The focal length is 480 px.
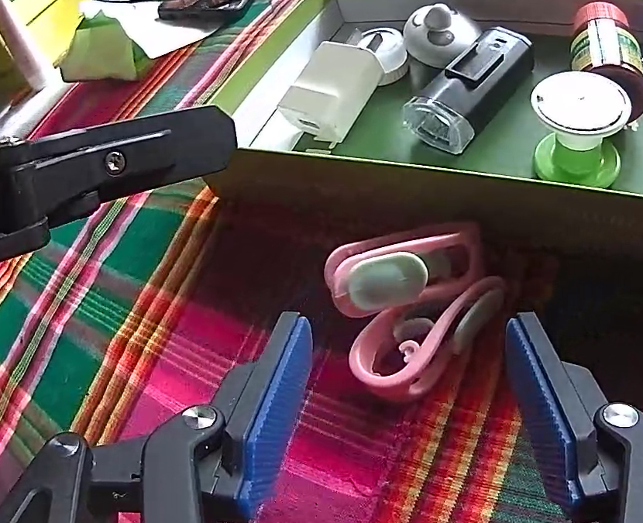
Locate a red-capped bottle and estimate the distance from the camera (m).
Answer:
(603, 33), 0.147 m

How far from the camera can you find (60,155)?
0.090 m

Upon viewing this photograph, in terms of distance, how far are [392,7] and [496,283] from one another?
0.191 m

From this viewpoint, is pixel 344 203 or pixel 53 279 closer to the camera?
pixel 344 203

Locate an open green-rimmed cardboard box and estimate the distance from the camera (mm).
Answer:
[507,199], 130 mm

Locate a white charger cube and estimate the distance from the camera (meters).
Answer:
(322, 94), 0.195 meters

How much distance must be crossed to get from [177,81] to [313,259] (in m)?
0.204

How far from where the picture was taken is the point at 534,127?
0.174 m

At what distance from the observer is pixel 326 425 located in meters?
0.142

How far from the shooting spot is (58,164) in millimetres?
84

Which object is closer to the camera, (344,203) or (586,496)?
(586,496)

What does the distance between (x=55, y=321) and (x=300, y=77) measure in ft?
0.559

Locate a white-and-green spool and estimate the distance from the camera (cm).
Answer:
(576, 126), 12.7 cm

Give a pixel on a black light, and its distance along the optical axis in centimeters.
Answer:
(469, 88), 17.0 centimeters

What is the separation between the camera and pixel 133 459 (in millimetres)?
78

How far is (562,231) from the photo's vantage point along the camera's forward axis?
13.0 centimetres

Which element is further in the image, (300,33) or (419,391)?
(300,33)

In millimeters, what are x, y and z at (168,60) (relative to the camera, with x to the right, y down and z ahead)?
(-125, -151, 336)

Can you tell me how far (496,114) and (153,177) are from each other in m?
0.139

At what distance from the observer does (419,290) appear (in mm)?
131

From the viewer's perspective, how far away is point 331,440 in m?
0.139

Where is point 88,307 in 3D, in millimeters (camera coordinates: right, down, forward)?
(-113, 25, 210)
